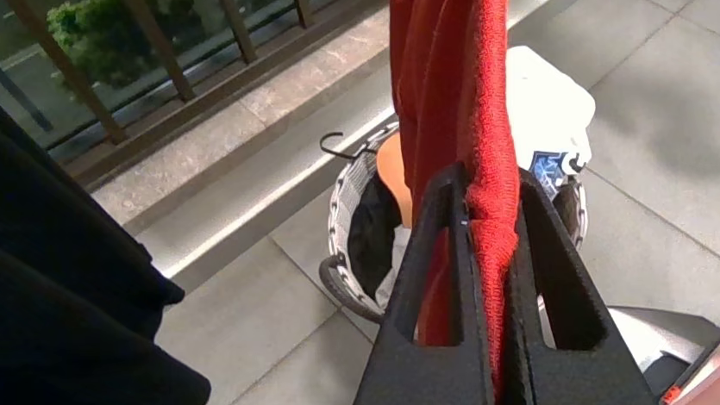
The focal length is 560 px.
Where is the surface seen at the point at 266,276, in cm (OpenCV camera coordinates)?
(-18.7, 15.1, 118.2)

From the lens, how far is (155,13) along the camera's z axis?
938 mm

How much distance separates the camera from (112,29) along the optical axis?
0.911m

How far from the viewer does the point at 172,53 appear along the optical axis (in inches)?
37.89

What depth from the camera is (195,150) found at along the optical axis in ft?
3.310

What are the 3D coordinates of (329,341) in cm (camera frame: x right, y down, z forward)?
(-5.4, 26.5, 108.3)

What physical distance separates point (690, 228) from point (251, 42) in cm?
94.3

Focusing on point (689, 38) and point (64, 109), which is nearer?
point (64, 109)

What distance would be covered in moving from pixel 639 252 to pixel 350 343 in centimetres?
60.4

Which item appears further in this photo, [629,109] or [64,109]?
[629,109]

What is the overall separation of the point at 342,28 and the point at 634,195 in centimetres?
70.3

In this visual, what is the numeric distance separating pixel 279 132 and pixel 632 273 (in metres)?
0.732

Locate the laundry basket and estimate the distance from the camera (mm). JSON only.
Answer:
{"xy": [349, 209], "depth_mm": 868}

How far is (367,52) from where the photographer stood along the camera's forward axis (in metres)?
1.088

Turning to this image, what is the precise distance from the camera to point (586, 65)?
1370mm

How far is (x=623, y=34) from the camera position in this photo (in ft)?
4.632

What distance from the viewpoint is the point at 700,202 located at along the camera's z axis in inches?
43.45
